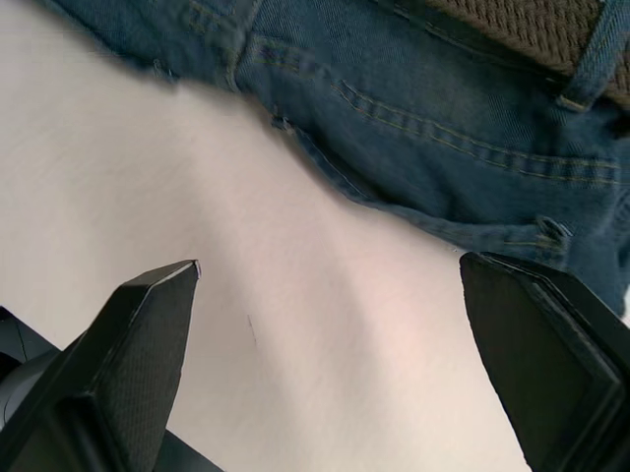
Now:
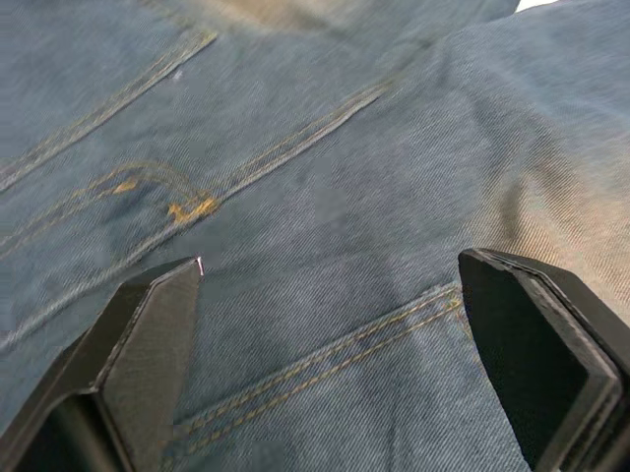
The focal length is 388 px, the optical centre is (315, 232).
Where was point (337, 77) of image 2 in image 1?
out of view
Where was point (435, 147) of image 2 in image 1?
out of view
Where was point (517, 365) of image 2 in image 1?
on the gripper
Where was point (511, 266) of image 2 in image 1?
on the gripper
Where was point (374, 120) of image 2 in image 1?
out of view
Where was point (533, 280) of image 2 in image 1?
on the gripper
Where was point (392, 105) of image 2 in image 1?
out of view
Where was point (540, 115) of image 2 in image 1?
out of view
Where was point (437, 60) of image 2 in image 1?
out of view
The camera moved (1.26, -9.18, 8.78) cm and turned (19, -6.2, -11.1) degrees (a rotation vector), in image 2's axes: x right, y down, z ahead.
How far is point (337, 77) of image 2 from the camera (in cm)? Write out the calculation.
In image 1: out of view, so can't triangulate
Estimated depth ≈ 23.7 cm
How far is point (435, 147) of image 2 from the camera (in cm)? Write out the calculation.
In image 1: out of view, so can't triangulate
Estimated depth ≈ 19.5 cm
